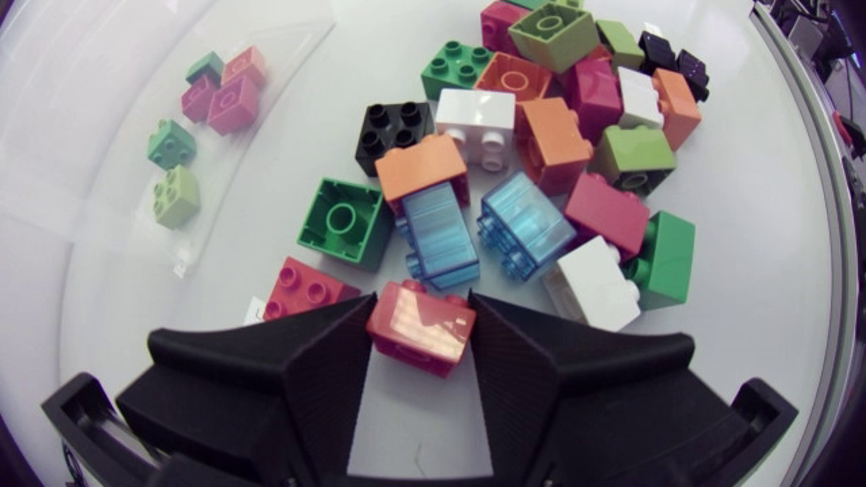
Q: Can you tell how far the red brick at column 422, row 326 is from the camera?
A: Roughly 90 millimeters.
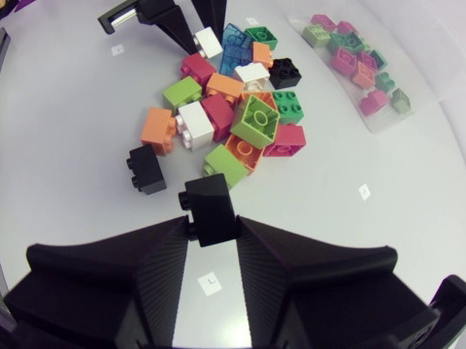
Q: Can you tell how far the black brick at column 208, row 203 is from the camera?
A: Roughly 97 millimeters.
